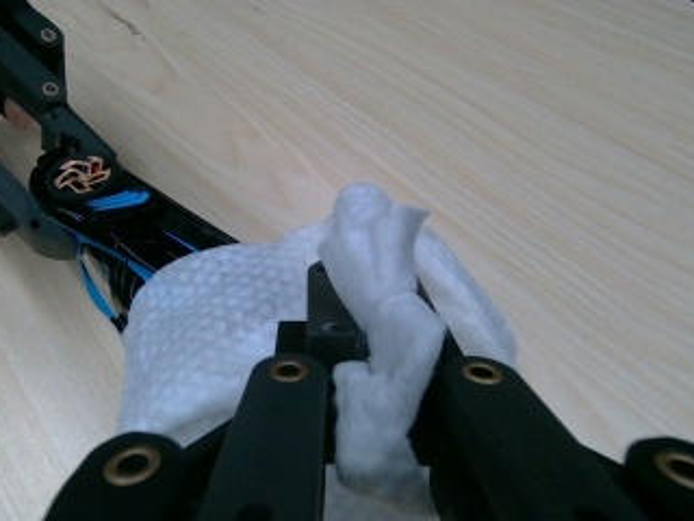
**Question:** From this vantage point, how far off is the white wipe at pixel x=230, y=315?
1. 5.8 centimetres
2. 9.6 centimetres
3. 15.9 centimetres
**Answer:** 2

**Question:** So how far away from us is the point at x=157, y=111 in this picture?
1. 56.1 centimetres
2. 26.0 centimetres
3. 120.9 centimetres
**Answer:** 2

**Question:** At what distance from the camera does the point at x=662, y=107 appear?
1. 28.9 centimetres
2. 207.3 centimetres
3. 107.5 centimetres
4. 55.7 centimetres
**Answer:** 1

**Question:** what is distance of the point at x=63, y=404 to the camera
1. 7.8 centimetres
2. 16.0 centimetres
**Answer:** 2

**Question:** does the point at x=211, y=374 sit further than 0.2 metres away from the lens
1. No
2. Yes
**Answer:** 1

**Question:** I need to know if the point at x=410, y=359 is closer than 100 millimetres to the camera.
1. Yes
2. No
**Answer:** 1

